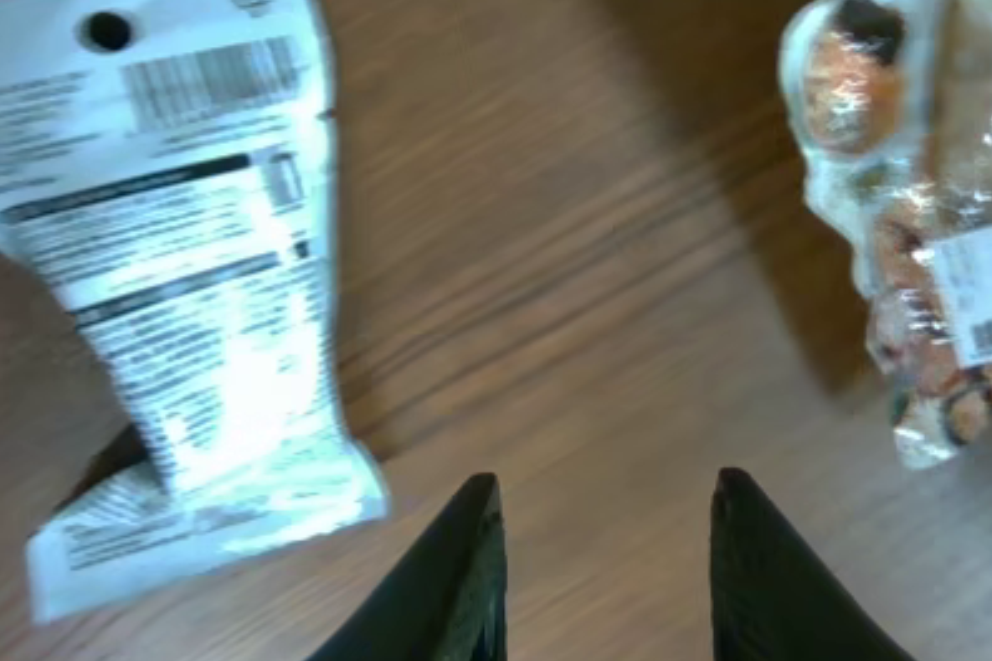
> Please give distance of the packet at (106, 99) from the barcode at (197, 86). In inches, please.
about 0.6 inches
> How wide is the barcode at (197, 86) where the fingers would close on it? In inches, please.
about 0.5 inches
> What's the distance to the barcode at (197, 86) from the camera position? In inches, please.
about 6.5 inches
